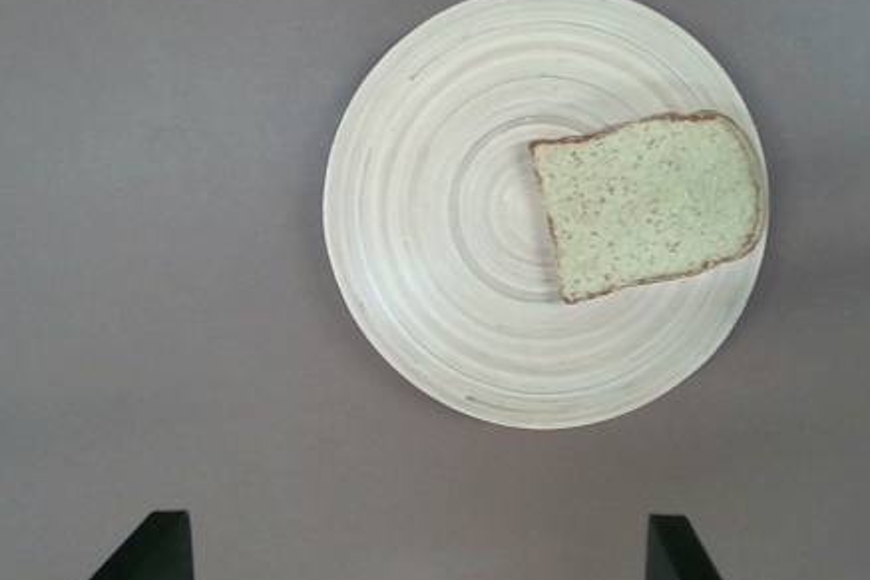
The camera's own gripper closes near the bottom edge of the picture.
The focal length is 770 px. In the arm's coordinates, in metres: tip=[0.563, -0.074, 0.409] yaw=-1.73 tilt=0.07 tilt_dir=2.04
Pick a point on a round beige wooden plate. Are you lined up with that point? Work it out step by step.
Round beige wooden plate: at (436, 238)
Going straight down, the gripper lands at: (485, 281)
Offset right in the picture: about -0.034 m
Offset up in the picture: about 0.033 m
Picture right, in the arm's axes = (cos(yaw), sin(yaw)) = (cos(-1.73), sin(-1.73)) = (-0.159, -0.987)
Picture up, in the arm's axes = (-sin(yaw), cos(yaw)) = (0.987, -0.159)
Move = offset right * picture right + offset up * picture up = -0.034 * (-0.159, -0.987) + 0.033 * (0.987, -0.159) = (0.038, 0.028) m
Target = tip + move = (0.563, -0.074) + (0.038, 0.028) = (0.601, -0.046) m
Length of the move = sqrt(0.038^2 + 0.028^2) = 0.047 m
Lined up (within 0.02 m)? 0.047 >= 0.02, so no
